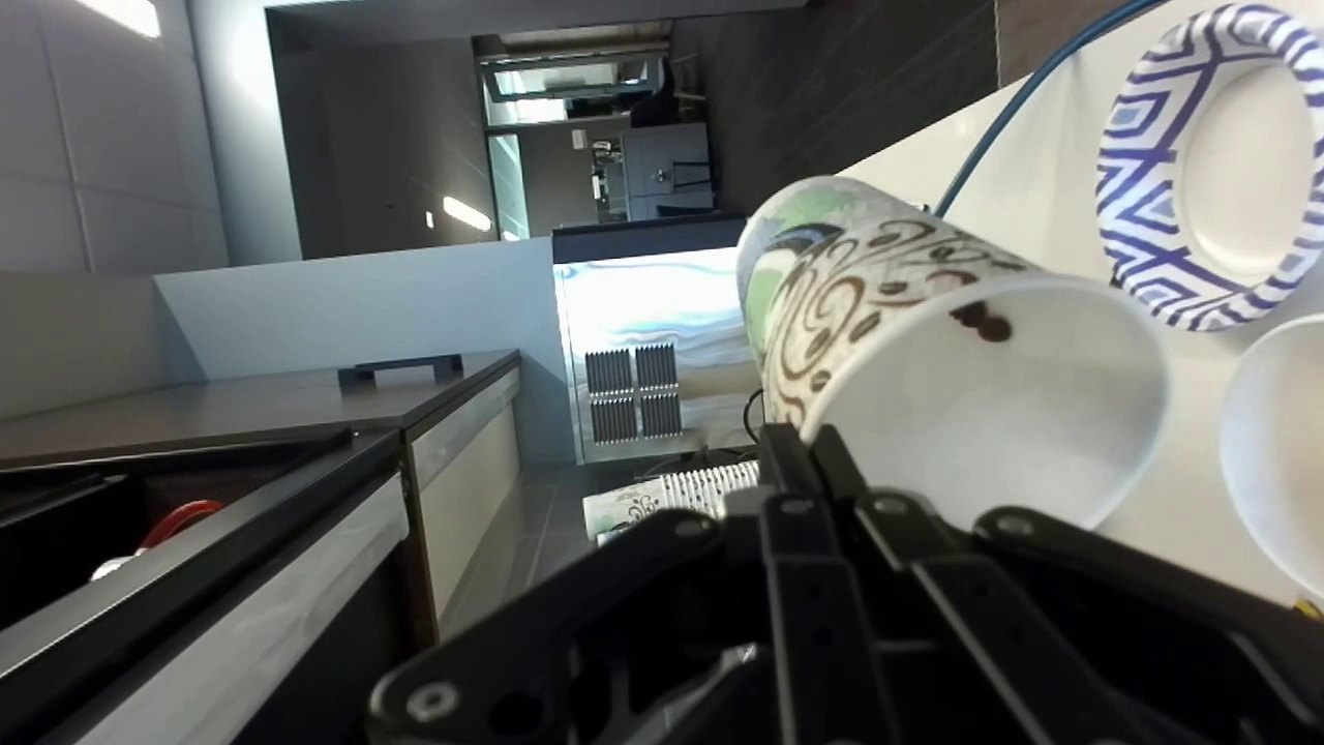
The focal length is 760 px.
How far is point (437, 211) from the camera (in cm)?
540.1
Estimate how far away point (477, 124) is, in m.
6.403
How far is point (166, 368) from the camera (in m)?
2.202
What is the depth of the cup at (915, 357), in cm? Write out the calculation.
Real span ≈ 11.6 cm
Edges: (739, 284), (1151, 455)
Span in the image = √((1151 − 739)² + (455 − 284)²) = 446 px
Depth = focal length × real span / span in the image = 760 × 11.6 / 446 = 19.8 cm
